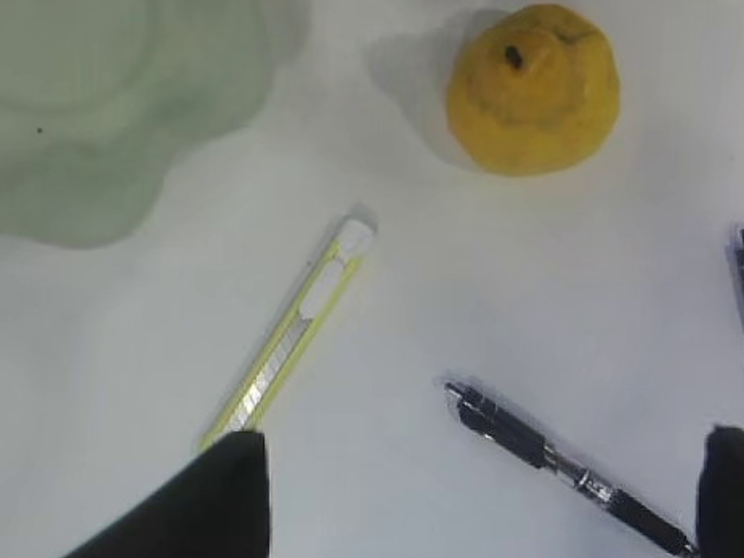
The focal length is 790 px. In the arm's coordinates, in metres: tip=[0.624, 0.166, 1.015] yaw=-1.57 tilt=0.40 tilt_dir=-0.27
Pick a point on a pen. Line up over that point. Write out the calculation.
Pen: pixel (481, 416)
Where the gripper would land: (417, 359)
Error right in the image ≈ 0.029 m
Error up in the image ≈ -0.025 m
Image right, in the arm's axes = (cos(yaw), sin(yaw)) = (cos(-1.57), sin(-1.57)) = (0.001, -1.000)
Image up, in the arm's axes = (-sin(yaw), cos(yaw)) = (1.000, 0.001)
Move = error right × image right + error up × image up = 0.029 × (0.001, -1.000) + (-0.025) × (1.000, 0.001) = (-0.025, -0.029) m
Target = tip + move = (0.624, 0.166) + (-0.025, -0.029) = (0.599, 0.137) m
Distance to move = √((-0.025)² + (-0.029)²) = 0.038 m
Lined up already (within 0.02 m)? 0.038 ≥ 0.02, so no
